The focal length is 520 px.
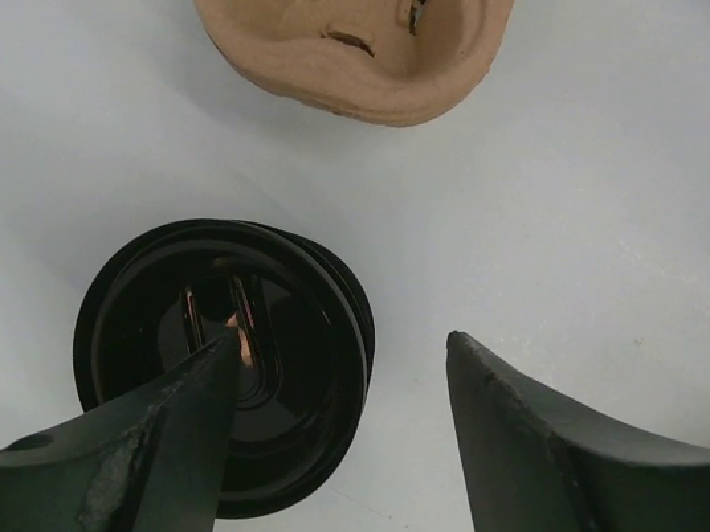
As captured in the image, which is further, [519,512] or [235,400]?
[235,400]

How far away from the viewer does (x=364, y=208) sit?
9.12 inches

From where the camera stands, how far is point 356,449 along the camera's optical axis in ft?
0.789

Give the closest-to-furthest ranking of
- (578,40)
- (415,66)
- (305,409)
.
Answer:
1. (305,409)
2. (415,66)
3. (578,40)

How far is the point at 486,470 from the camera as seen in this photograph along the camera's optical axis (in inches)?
4.14

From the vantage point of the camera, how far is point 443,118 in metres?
0.227

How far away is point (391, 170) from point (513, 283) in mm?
74

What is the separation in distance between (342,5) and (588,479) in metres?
0.192

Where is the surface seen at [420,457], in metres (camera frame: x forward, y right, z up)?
(0.240, 0.031, -0.090)

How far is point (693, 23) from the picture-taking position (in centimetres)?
22.1

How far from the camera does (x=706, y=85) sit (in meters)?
0.223

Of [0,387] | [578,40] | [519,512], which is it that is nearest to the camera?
[519,512]

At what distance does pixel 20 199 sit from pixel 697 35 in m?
0.308

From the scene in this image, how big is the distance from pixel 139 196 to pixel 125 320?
0.094m

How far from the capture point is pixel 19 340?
0.797 feet

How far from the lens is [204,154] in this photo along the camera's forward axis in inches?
9.14

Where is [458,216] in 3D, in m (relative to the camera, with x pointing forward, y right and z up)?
(0.230, 0.046, 0.022)

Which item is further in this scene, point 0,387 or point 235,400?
point 0,387

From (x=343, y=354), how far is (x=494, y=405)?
0.202 ft

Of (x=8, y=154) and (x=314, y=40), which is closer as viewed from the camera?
(x=314, y=40)

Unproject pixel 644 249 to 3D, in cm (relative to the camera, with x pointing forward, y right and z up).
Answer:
(22.9, 12.8, 0.7)

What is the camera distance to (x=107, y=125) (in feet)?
0.764

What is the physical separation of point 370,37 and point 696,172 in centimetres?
15.2
